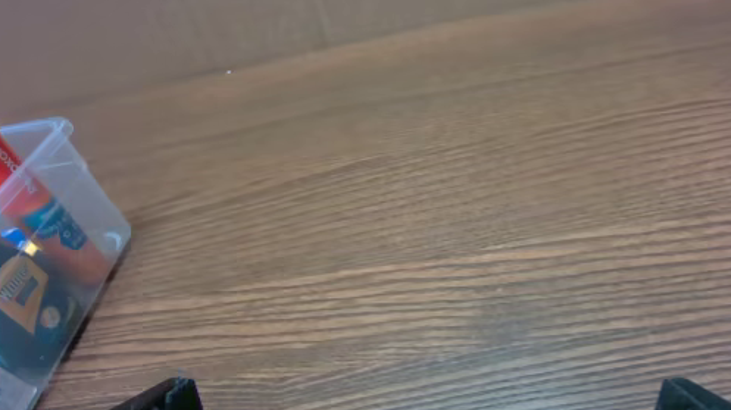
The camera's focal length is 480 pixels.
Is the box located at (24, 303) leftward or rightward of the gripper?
My answer: left.
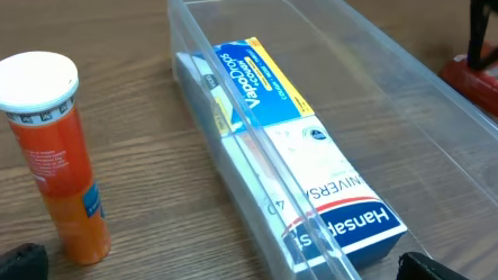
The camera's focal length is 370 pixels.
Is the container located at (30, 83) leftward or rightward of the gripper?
My answer: left.
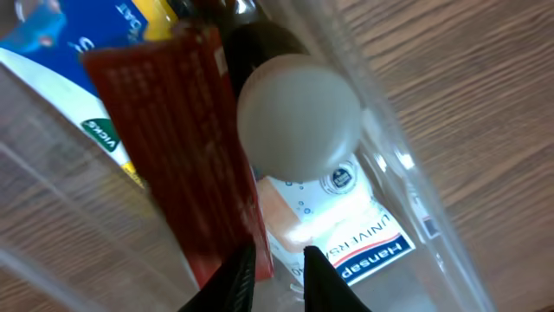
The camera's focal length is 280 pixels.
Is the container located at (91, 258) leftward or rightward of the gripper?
My answer: left.
